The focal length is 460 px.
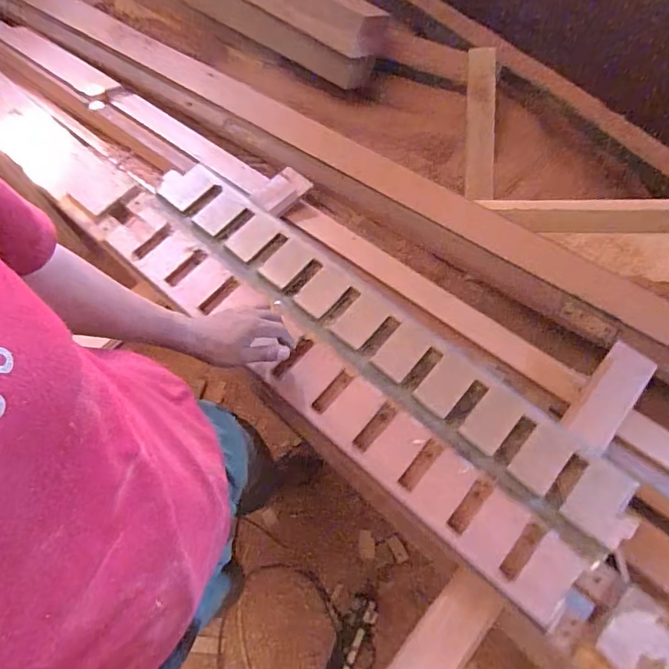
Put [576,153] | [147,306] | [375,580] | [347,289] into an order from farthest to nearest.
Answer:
[375,580] > [576,153] > [347,289] > [147,306]

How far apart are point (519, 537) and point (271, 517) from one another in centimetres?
96.8

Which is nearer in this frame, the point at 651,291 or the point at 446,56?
the point at 651,291

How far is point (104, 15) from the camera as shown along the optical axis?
124.8 cm

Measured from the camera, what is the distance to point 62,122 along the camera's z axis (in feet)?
3.737

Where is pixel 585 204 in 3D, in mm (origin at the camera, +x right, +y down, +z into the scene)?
(541, -280, 990)

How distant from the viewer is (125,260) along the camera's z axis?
81.0cm

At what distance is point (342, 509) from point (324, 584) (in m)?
0.212

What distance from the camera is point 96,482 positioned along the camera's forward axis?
0.258 m

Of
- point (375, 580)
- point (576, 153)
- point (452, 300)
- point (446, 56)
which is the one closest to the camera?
point (452, 300)

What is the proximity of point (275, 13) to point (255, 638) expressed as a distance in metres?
1.607

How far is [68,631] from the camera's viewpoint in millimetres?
258

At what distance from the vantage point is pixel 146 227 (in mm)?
831

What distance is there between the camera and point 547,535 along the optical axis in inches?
24.22

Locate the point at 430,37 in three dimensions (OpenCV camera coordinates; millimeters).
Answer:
(214, -665, 1032)

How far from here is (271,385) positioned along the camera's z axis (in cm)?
70.4

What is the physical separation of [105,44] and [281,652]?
1725mm

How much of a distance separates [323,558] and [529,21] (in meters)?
1.498

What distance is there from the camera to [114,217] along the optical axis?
86.0 cm

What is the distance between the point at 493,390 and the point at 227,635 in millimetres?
1094

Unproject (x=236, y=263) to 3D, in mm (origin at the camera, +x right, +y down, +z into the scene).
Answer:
(-170, -124, 802)

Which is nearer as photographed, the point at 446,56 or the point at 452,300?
the point at 452,300
